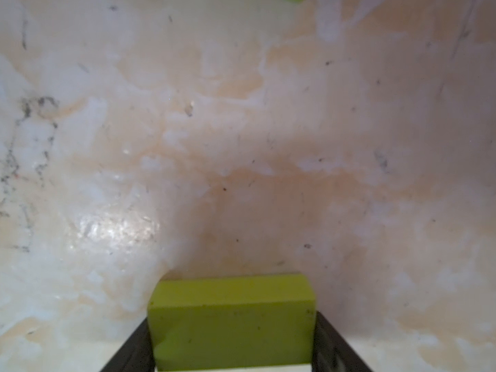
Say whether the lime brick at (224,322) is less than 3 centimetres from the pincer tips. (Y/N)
Y
